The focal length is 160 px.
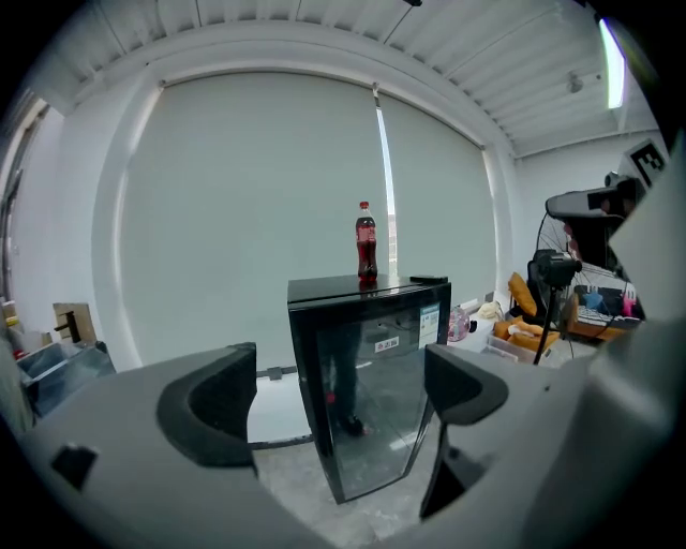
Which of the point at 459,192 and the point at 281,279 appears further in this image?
the point at 459,192

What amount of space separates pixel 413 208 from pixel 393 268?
471mm

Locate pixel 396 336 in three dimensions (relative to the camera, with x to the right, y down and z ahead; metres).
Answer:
(0.108, 0.135, 0.311)

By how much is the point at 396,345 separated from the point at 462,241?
1494mm

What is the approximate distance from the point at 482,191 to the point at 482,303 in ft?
4.603

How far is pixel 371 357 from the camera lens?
29.7 cm

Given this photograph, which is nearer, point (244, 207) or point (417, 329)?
point (417, 329)

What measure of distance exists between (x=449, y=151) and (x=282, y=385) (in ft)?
7.891

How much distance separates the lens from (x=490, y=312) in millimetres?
1349

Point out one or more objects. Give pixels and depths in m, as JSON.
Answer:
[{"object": "fridge", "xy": [369, 375], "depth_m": 0.300}]

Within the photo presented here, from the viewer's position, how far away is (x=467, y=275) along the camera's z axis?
1.384 metres

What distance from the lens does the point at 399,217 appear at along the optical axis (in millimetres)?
1033

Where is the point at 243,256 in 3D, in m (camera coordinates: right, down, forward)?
(-0.502, -0.072, 0.733)

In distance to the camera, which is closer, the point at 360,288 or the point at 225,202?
the point at 360,288

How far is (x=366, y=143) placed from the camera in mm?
914

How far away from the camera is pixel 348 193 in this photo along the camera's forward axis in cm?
90.0

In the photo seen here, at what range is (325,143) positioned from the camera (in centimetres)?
82.4

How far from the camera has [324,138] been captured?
0.818 meters
